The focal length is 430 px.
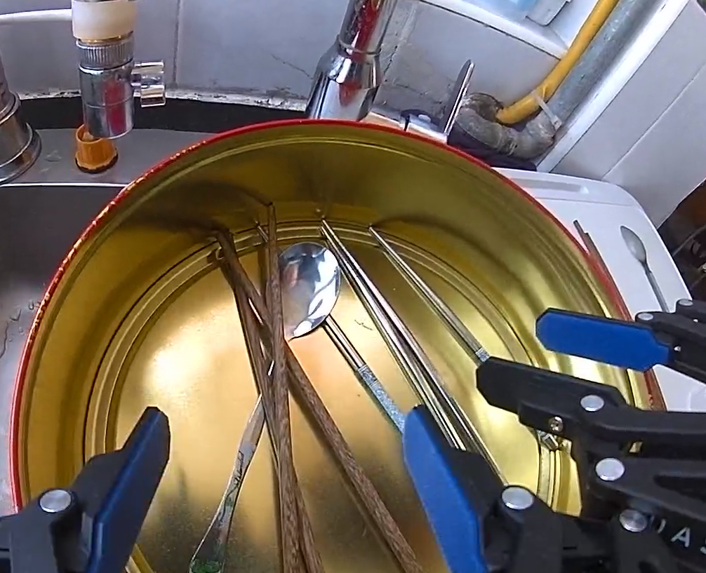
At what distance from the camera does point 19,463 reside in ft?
0.275

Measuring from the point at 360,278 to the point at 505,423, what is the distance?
12.4 cm

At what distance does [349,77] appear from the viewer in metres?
0.261

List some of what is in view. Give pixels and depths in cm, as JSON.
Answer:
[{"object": "hose tap", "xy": [106, 80], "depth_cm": 14.4}, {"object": "round gold tin", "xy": [57, 353], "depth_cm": 12.3}, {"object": "steel spoon", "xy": [310, 283], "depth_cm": 21.5}]

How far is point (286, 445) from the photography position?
188mm

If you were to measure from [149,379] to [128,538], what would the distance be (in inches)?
4.97

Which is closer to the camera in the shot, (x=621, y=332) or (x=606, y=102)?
(x=621, y=332)

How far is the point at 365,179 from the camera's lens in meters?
0.239

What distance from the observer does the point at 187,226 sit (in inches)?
8.15

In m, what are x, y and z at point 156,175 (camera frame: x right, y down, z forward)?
(-0.074, -0.044, 0.148)

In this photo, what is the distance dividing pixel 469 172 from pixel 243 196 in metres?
0.121

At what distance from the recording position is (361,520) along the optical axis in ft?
0.606

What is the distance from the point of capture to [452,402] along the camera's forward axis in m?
0.232

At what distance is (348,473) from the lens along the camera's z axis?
19.2 centimetres

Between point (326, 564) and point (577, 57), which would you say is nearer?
point (326, 564)

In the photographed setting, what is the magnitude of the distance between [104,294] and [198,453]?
0.084m

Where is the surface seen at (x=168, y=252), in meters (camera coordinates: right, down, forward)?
(-0.095, -0.019, 0.208)

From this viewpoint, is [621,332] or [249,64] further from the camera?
[249,64]
